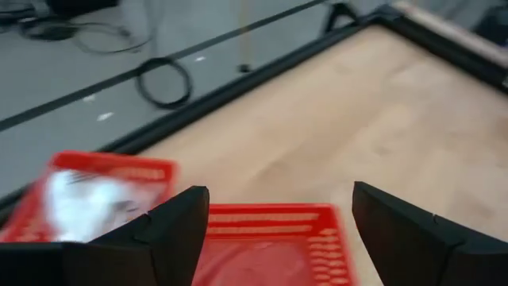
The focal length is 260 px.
tool tip to the white crinkly packet: 6.0 inches
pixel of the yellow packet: Not found
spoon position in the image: Can't see any spoon
